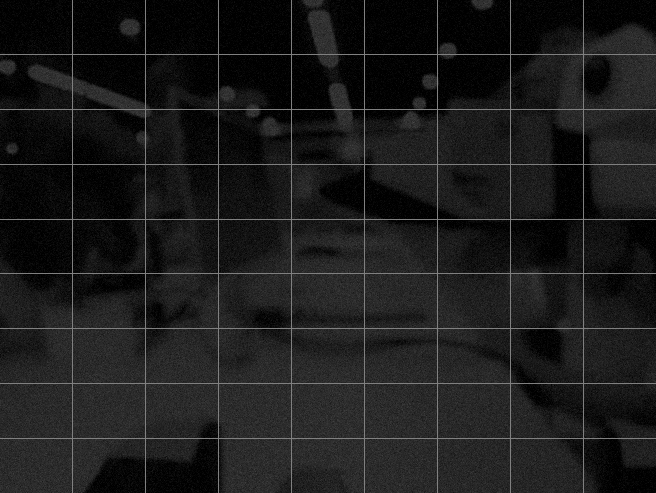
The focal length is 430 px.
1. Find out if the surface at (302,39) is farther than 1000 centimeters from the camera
nope
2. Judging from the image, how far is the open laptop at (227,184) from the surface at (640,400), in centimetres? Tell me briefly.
Roughly 60.8 centimeters in a straight line.
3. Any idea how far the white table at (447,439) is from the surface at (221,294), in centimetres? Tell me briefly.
About 26.9 centimeters.
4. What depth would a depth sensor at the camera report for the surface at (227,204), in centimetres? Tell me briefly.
58.7 centimeters, roughly.
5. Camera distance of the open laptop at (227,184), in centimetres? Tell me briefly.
Close to 59.5 centimeters.
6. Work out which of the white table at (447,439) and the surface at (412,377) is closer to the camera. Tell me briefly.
The white table at (447,439) is the nearer one.
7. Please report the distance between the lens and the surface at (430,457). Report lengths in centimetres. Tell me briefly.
20.2 centimeters from the camera.
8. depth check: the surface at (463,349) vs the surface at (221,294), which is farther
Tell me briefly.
The surface at (221,294), by depth.
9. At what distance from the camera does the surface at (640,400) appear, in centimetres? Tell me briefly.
Somewhere near 39.4 centimeters.
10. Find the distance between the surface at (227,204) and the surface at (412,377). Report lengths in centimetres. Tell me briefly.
Just about 37.7 centimeters.
